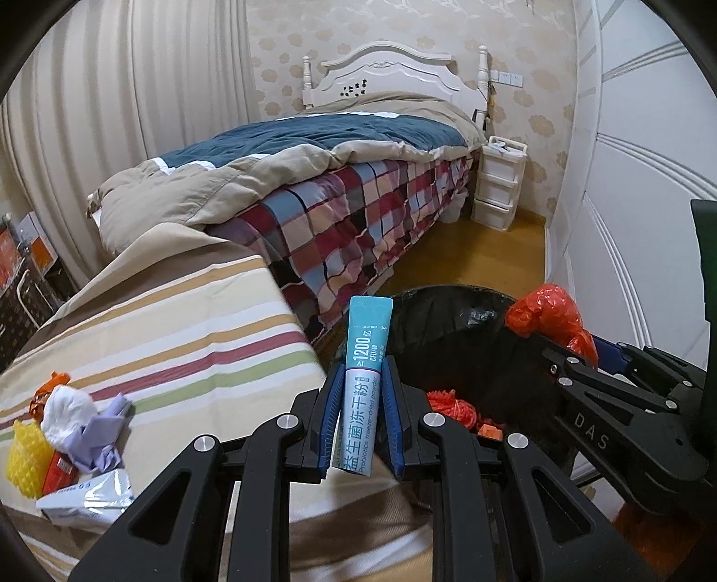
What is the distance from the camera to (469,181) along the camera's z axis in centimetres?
155.3

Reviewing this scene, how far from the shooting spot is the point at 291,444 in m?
0.071

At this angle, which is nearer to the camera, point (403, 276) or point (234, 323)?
point (234, 323)

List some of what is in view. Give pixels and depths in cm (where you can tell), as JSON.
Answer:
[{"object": "orange wrapper", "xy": [47, 390]}, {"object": "bed", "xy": [359, 210], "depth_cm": 64.3}, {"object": "red-orange scrap", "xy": [453, 403], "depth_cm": 30.3}, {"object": "black-lined trash bin", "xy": [453, 313], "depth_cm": 33.4}, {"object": "white wad", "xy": [67, 408]}, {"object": "striped table", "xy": [179, 322], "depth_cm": 20.2}]

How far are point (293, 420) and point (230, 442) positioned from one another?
0.072ft

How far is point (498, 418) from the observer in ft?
1.017

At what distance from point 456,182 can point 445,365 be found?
124.6 centimetres

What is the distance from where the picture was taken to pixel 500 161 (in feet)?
4.335

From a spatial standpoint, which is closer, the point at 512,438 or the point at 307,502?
the point at 512,438

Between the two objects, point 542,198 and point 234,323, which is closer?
point 234,323

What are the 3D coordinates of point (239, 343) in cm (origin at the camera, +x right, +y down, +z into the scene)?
(-8.8, 3.1, 18.5)

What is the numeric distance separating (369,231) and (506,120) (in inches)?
61.80

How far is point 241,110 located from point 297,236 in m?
2.089

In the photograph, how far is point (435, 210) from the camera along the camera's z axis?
108.7cm

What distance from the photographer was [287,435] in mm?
71

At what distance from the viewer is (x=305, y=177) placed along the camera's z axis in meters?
0.488

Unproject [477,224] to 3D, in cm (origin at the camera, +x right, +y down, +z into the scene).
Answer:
(76.9, -50.1, 163.2)

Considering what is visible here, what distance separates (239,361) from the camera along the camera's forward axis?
0.567 feet
